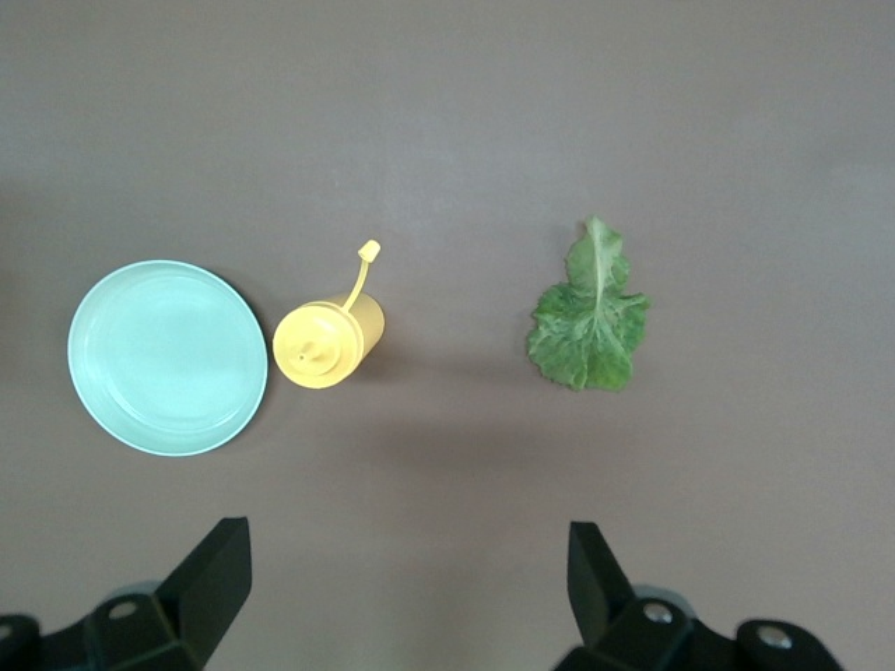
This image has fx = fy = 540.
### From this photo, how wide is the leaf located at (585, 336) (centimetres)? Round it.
10 cm

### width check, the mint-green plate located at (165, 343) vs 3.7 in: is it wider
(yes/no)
yes

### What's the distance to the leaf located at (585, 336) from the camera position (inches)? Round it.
21 in

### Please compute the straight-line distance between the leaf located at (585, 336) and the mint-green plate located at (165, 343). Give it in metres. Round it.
0.43 m

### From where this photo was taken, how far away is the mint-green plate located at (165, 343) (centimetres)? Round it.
55 cm

